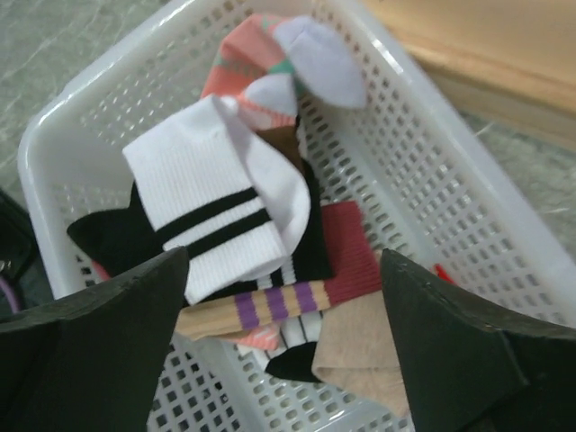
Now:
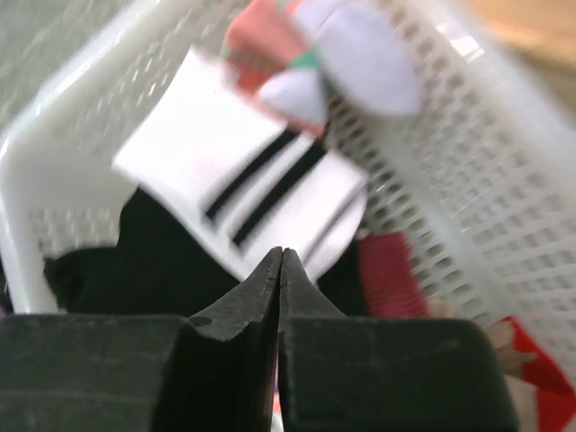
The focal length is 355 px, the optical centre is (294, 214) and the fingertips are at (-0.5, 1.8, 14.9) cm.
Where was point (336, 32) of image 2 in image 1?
[303, 46]
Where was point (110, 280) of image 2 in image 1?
[125, 232]
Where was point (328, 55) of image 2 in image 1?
[297, 63]
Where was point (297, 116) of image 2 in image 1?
[274, 111]
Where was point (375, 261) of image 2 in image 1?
[335, 223]
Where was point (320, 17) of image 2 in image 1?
[293, 35]
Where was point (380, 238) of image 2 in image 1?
[339, 208]
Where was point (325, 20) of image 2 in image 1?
[296, 37]
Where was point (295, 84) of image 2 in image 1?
[273, 85]
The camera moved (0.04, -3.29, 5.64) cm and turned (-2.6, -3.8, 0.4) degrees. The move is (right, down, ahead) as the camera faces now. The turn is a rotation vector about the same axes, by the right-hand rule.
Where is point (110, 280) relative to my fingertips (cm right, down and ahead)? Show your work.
In image 1: (125, 232)
Lens distortion: small
With the camera's turn undone = (125, 232) rotated by (2.6, 3.8, -0.4) degrees = (153, 217)
Shift in y = 217 − 280 = -63 px
Pixels from centre = 217 − 214 = 3 px
Depth = (focal length × move down − pixels from centre × move ahead) ÷ shift = (355 × (-3.29) − 3 × 5.64) ÷ (-63) = (-1167.95 − 16.92) ÷ (-63) = -1184.87 ÷ (-63) = 18.8 cm
Right of the camera = (x − centre x) × depth ÷ focal length = (110 − 294) × 18.8 ÷ 355 = -9.7 cm
Down from the camera = (y − centre y) × depth ÷ focal length = (280 − 214) × 18.8 ÷ 355 = 3.5 cm
Offset = (right, down, depth) − fingertips = (-9.7, 3.5, 18.8) − (-0.5, 1.8, 14.9) = (-9.2, 1.7, 3.9) cm
Between the fingers? no
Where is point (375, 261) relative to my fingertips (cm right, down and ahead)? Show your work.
In image 1: (335, 223)
Lens distortion: small
With the camera's turn undone = (335, 223) rotated by (2.6, 3.8, -0.4) degrees = (359, 207)
Shift in y = 207 − 261 = -54 px
Pixels from centre = 207 − 214 = -7 px
Depth = (focal length × move down − pixels from centre × move ahead) ÷ shift = (355 × (-3.29) − (-7) × 5.64) ÷ (-54) = (-1167.95 − (-39.48)) ÷ (-54) = -1128.47 ÷ (-54) = 20.9 cm
Right of the camera = (x − centre x) × depth ÷ focal length = (375 − 294) × 20.9 ÷ 355 = 4.8 cm
Down from the camera = (y − centre y) × depth ÷ focal length = (261 − 214) × 20.9 ÷ 355 = 2.8 cm
Offset = (right, down, depth) − fingertips = (4.8, 2.8, 20.9) − (-0.5, 1.8, 14.9) = (5.3, 1.0, 6.0) cm
Between the fingers? no
